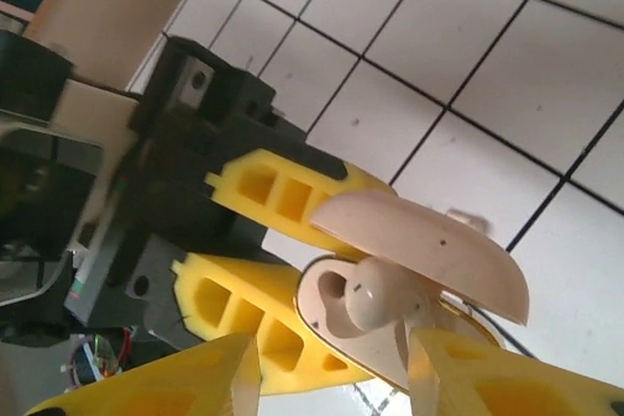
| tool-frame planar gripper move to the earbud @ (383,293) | right by 0.012 meters, up by 0.001 meters |
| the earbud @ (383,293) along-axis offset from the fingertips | 0.016 meters |
